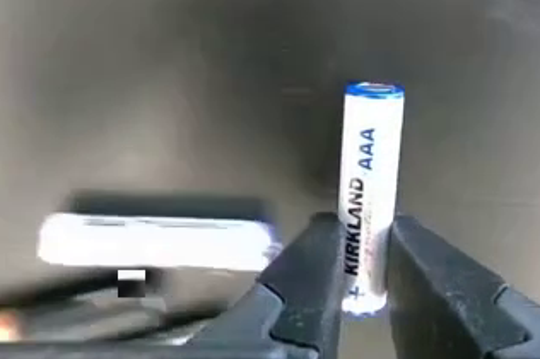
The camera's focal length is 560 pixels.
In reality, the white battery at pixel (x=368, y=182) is 0.4 inches wide.
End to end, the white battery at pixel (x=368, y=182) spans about 1.8 inches.
